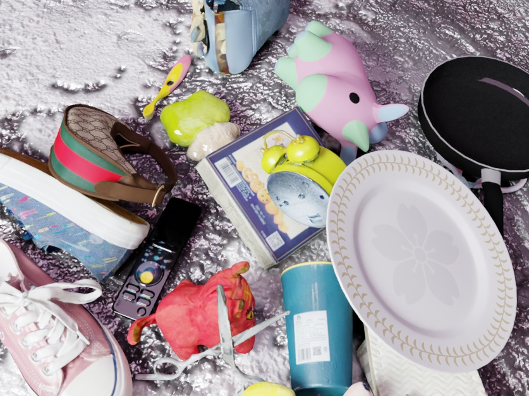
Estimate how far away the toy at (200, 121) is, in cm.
73.5
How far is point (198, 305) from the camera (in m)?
0.527
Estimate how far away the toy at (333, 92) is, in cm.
77.8
